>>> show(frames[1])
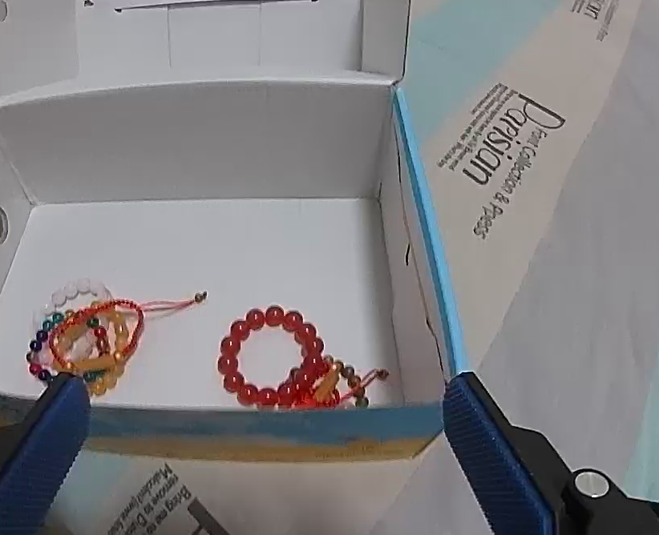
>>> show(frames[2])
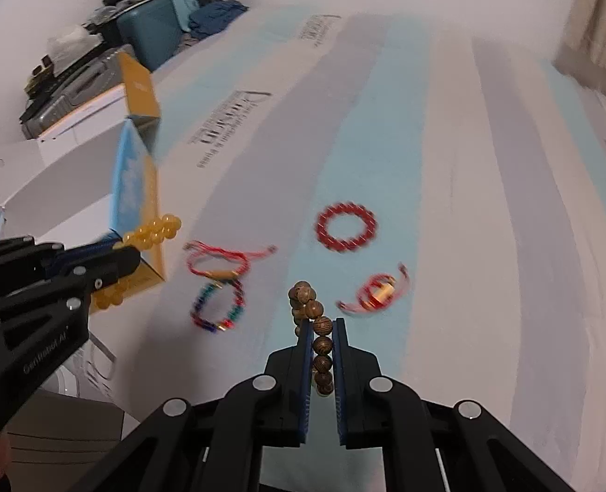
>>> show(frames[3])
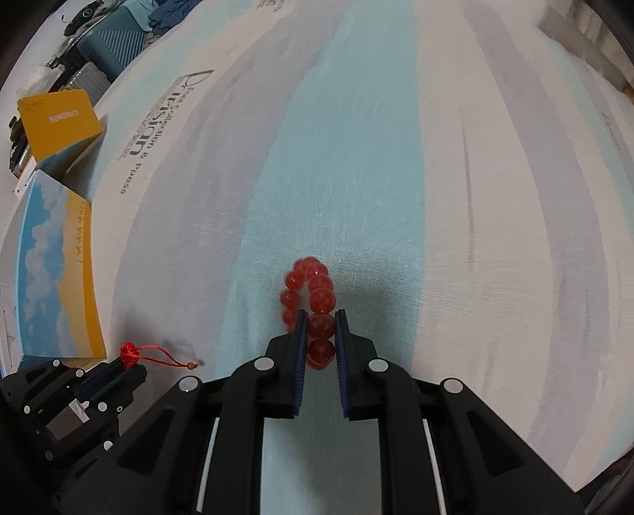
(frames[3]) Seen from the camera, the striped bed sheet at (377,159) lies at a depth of 204 mm.
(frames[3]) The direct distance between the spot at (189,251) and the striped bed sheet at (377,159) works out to 187 mm.
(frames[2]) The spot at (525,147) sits 439 mm from the camera.
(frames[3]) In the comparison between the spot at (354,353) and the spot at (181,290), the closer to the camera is the spot at (354,353).
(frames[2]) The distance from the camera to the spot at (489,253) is 317 mm.
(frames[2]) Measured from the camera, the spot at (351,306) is 302 mm away.
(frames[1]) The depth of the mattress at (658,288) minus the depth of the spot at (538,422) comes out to 78 mm.
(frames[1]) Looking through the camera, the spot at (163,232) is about 393 mm away.
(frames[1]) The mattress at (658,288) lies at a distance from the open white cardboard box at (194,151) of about 440 mm.
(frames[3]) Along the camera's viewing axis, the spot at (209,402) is 62 mm out.
